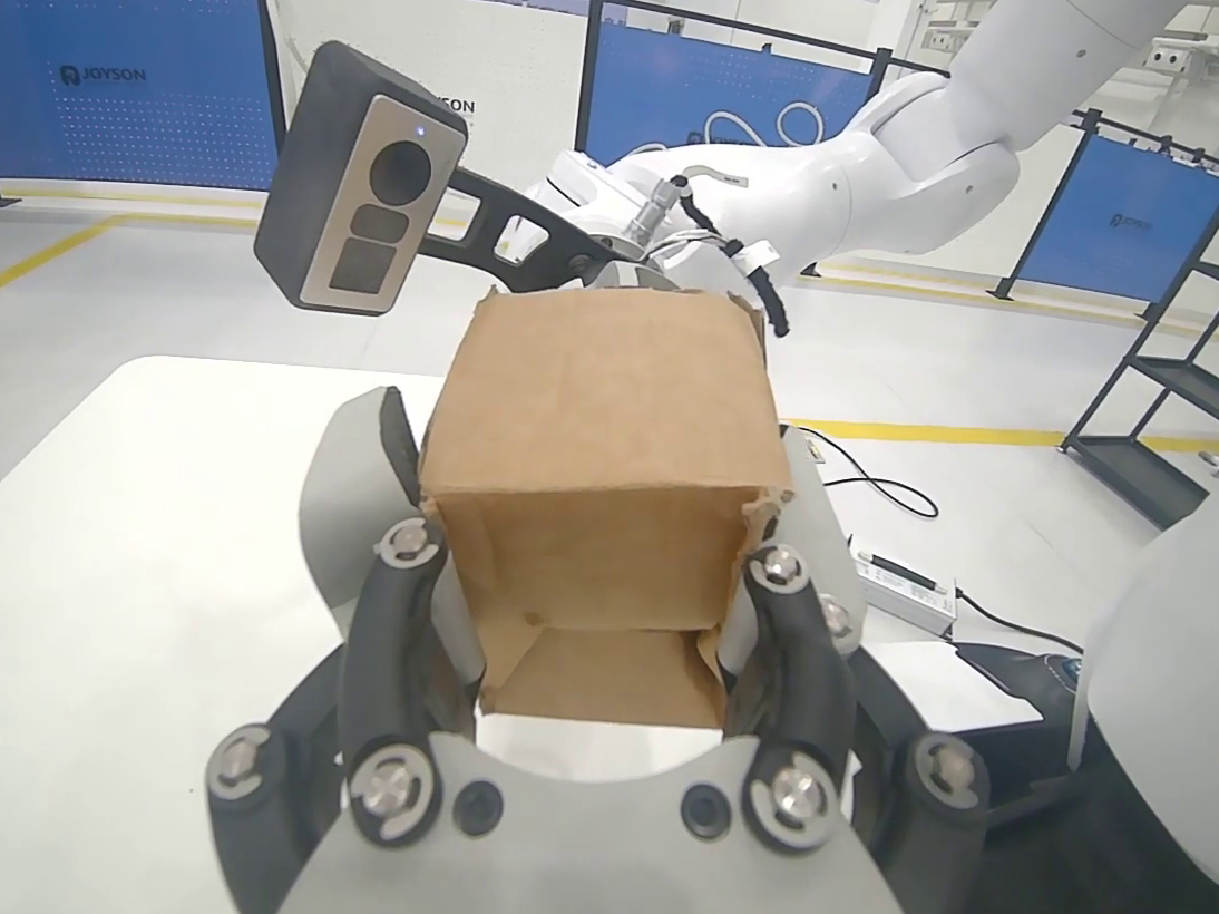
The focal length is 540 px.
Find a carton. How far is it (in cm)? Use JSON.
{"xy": [605, 472], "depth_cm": 9.4}
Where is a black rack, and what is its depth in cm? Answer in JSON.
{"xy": [1124, 463], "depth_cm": 181.1}
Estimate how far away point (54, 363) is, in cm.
148.0
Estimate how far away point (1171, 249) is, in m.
3.186
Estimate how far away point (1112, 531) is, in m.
1.573
